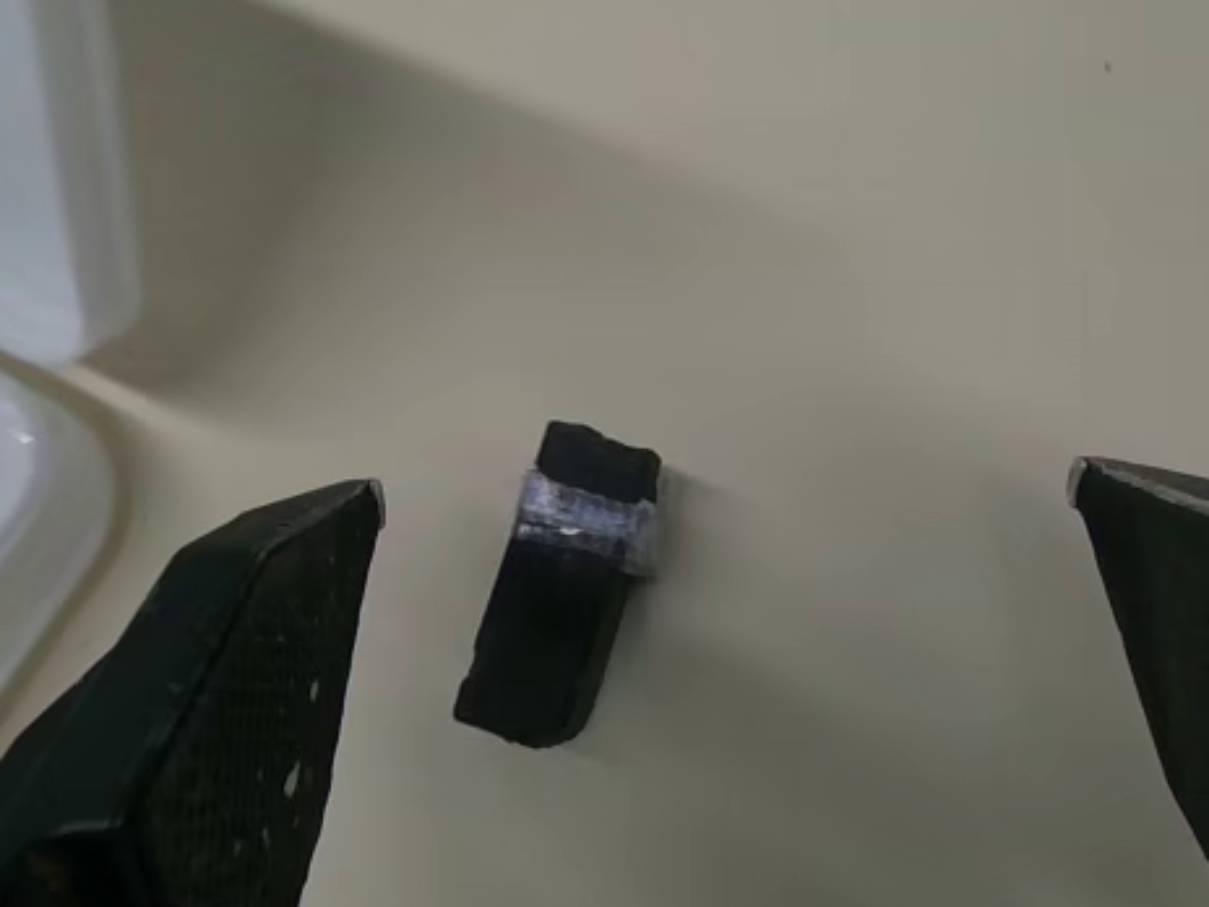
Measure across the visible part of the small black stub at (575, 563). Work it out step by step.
True size: about 3.9 cm
Opposite edges: (519, 744), (614, 441)
Size in the image = sqrt((614 - 519)^2 + (744 - 441)^2) = 318 px
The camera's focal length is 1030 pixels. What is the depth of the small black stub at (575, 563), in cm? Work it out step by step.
Depth = focal length * true size / size in the image = 1030 * 3.9 / 318 = 12.6 cm
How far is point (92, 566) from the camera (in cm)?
14.2
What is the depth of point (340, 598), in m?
0.092
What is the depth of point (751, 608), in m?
0.135
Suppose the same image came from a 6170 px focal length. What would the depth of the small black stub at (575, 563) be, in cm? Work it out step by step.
Depth = focal length * true size / size in the image = 6170 * 3.9 / 318 = 75.7 cm
